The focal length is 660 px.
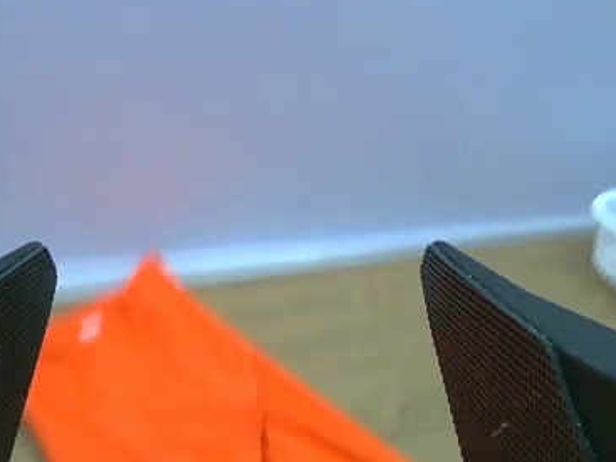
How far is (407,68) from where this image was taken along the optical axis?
76.9 centimetres

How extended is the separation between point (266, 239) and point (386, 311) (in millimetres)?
179

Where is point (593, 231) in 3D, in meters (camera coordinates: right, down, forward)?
(0.412, -0.002, 0.982)

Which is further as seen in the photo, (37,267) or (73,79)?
(73,79)

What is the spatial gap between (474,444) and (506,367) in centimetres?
2.4

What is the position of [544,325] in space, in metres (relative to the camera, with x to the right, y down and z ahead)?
(0.034, 0.013, 0.098)

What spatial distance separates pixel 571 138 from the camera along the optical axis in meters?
0.934

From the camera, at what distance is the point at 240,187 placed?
2.542 ft

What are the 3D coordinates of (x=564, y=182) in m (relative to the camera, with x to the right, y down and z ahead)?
(0.372, -0.073, 0.977)

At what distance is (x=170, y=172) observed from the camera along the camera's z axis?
0.729 meters

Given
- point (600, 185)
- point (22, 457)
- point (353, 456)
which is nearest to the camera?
point (22, 457)

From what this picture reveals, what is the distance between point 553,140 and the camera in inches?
36.25

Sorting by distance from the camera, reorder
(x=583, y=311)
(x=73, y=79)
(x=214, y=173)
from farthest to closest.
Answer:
(x=583, y=311)
(x=214, y=173)
(x=73, y=79)

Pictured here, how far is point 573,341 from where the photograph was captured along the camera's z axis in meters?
0.091

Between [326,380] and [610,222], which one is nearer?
[326,380]

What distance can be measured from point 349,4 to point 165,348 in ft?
1.331

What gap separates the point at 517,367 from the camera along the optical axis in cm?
10.0

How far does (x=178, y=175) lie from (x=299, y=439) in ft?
1.042

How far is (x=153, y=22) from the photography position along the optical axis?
62.7 cm

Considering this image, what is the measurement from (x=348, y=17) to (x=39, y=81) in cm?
33.0

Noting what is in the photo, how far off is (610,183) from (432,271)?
975 mm

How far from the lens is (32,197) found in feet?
2.234

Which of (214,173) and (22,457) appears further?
(214,173)
